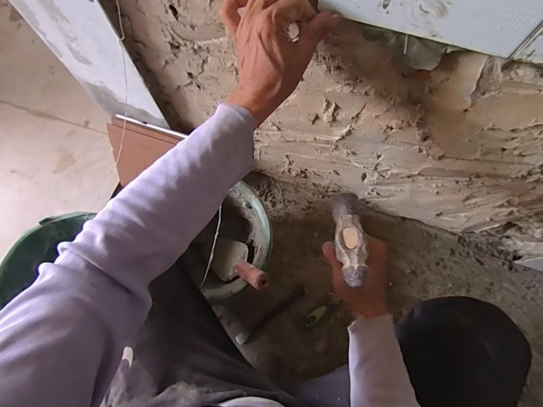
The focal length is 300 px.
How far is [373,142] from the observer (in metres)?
0.521

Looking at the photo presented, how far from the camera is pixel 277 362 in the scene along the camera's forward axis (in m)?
0.690

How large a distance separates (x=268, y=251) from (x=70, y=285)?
398 mm

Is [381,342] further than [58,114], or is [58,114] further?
[58,114]

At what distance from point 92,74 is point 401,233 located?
0.795 metres

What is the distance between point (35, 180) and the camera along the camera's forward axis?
82.4cm

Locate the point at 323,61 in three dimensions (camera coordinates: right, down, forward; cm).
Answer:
(6.9, -18.8, 39.6)

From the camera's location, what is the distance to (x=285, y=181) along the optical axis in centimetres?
83.5

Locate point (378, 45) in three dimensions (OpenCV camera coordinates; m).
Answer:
(0.125, -0.186, 0.351)

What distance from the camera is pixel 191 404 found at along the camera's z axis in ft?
1.271

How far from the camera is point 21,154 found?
2.817ft

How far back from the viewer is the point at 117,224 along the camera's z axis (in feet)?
0.899

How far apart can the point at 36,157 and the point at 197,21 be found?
72.4cm

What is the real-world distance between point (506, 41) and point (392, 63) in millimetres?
113

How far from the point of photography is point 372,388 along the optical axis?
1.172 ft

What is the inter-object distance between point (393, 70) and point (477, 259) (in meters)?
0.625

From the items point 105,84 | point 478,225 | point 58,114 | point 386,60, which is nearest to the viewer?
point 386,60

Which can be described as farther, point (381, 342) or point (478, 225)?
point (478, 225)

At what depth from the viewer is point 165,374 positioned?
16.28 inches

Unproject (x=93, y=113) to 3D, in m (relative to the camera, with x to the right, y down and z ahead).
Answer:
(-0.533, -0.269, 0.891)

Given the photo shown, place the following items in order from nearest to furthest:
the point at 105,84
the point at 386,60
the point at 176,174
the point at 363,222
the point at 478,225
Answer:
the point at 176,174
the point at 386,60
the point at 105,84
the point at 478,225
the point at 363,222

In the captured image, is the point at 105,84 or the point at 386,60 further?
the point at 105,84

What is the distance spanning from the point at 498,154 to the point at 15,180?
110.7 cm
